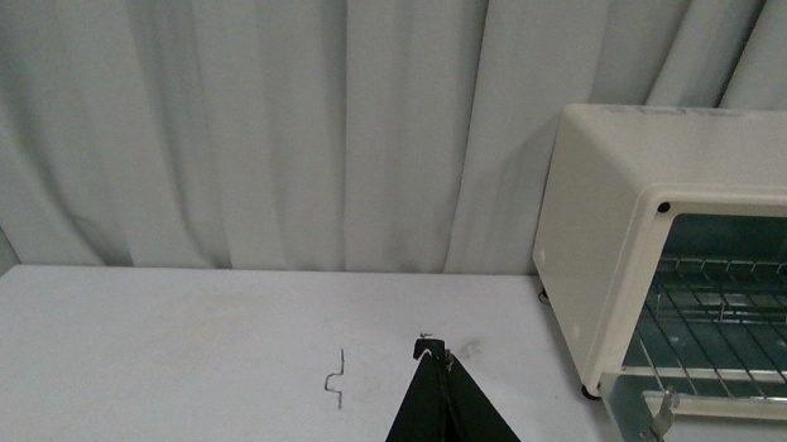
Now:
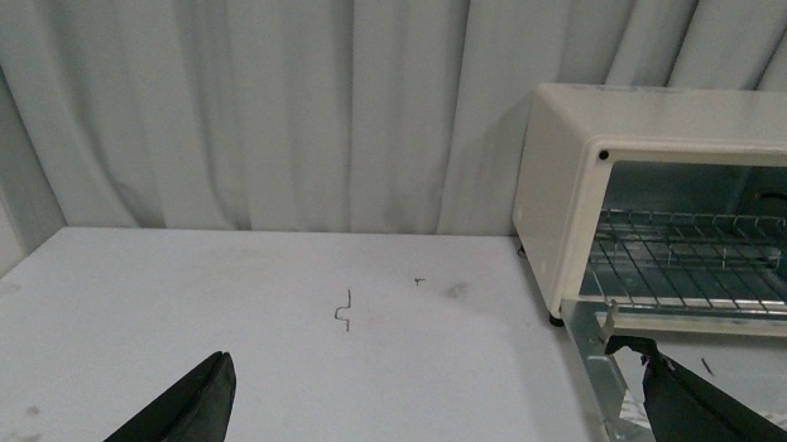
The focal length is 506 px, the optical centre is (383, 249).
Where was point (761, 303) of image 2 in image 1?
out of view
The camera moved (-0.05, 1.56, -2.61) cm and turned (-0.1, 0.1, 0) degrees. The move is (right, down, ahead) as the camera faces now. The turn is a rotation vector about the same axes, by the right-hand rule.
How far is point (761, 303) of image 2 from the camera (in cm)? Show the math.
Same point in image 1: out of view, so can't triangulate
Depth ≈ 45.9 cm
